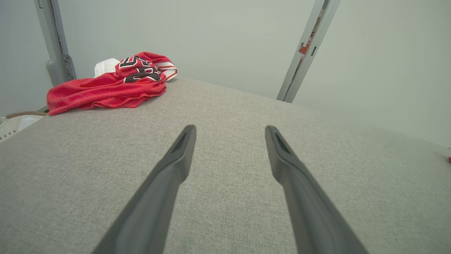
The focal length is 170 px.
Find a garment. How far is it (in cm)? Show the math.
Location: (122, 88)
Edge pixels: (49, 114), (173, 65)
Apparent size = sqrt((173 - 49)^2 + (114 - 65)^2) = 133 px
Actual size: about 25.5 cm
Depth = focal length * actual size / apparent size = 170 * 25.5 / 133 = 32.6 cm
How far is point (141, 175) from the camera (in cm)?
20.3
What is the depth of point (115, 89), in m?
0.295
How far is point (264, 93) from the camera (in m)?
0.773
